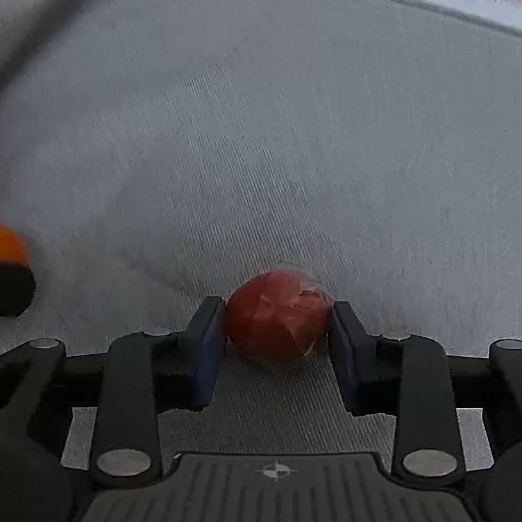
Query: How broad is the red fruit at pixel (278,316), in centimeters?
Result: 2.9
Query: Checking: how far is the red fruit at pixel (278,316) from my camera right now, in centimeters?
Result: 13.6
